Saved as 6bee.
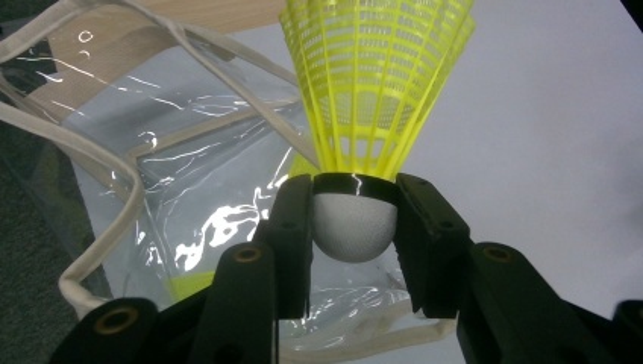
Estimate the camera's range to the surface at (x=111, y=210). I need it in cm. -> 31.8 cm
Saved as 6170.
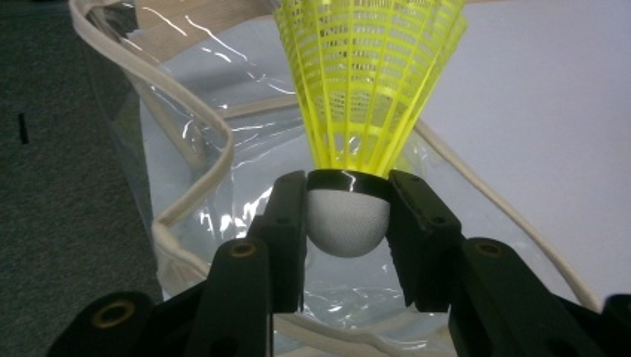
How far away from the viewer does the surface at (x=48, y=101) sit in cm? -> 101.5 cm
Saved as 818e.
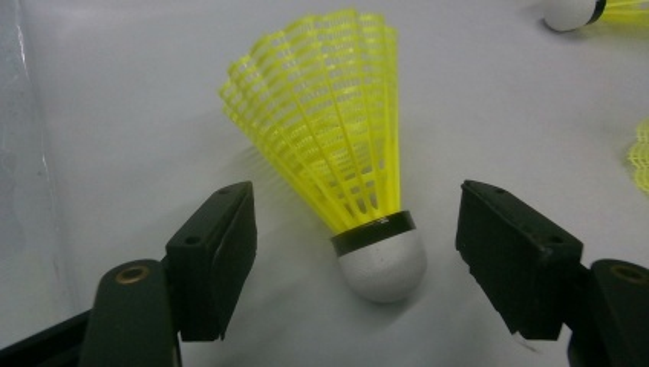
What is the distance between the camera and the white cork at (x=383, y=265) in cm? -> 9.4 cm
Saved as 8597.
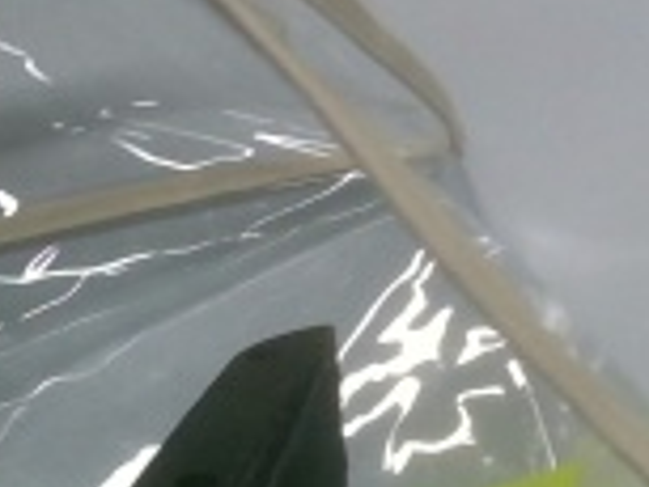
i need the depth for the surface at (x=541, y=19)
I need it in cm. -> 39.3 cm
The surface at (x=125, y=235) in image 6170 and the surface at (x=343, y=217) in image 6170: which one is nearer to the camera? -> the surface at (x=343, y=217) in image 6170
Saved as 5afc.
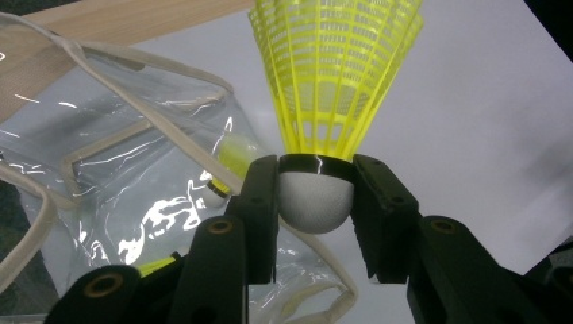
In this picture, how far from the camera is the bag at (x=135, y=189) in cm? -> 32.6 cm
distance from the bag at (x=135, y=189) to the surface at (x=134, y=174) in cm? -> 1.7 cm
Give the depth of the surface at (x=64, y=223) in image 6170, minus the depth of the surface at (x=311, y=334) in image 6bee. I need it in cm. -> 63.3 cm
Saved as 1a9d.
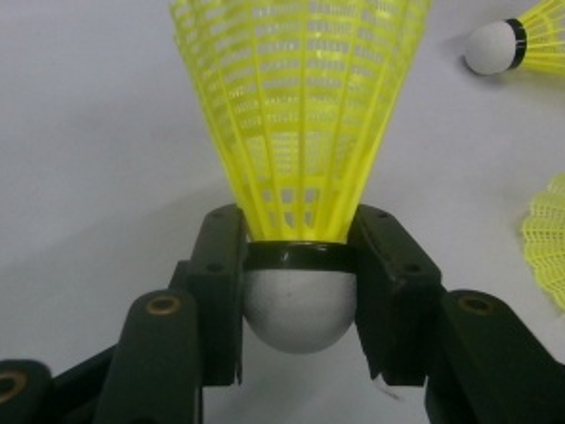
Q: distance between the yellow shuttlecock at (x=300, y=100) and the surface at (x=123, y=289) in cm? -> 9.8 cm
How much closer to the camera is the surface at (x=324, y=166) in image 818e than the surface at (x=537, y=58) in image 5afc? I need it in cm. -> 38.4 cm
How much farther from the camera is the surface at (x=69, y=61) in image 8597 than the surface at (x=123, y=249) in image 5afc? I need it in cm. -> 5.3 cm
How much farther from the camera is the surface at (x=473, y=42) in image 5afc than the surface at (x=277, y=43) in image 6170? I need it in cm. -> 11.0 cm
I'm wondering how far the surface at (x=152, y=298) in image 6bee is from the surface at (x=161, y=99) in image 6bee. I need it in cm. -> 20.4 cm
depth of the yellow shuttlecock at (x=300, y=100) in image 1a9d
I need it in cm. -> 7.4 cm
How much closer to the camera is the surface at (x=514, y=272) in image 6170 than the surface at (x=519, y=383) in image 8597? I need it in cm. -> 26.7 cm
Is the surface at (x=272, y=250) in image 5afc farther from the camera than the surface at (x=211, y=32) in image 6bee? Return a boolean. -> false
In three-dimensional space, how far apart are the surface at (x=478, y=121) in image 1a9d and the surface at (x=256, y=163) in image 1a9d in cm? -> 18.6 cm
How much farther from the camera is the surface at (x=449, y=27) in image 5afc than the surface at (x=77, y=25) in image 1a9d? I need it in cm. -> 28.5 cm
